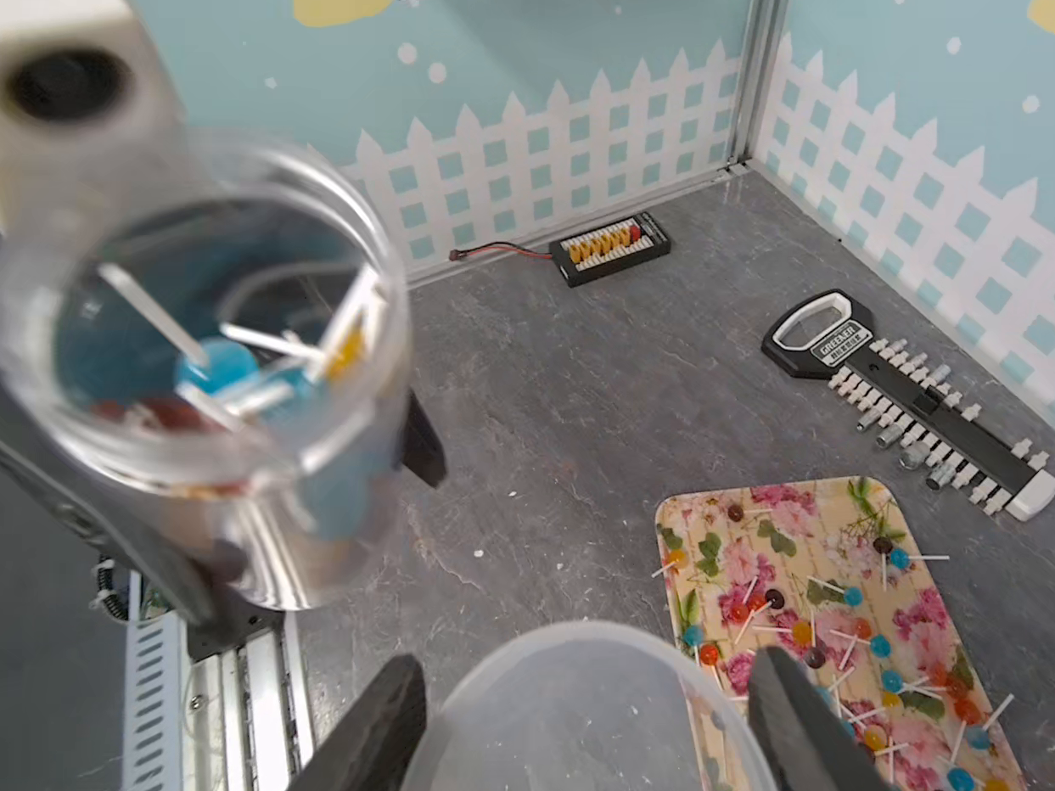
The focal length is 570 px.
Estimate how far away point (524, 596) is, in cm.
47.7
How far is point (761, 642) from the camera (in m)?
0.445
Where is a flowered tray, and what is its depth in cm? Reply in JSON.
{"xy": [872, 633], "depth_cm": 44.7}
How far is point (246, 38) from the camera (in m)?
0.542
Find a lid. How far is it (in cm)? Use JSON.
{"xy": [561, 782], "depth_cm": 9.4}
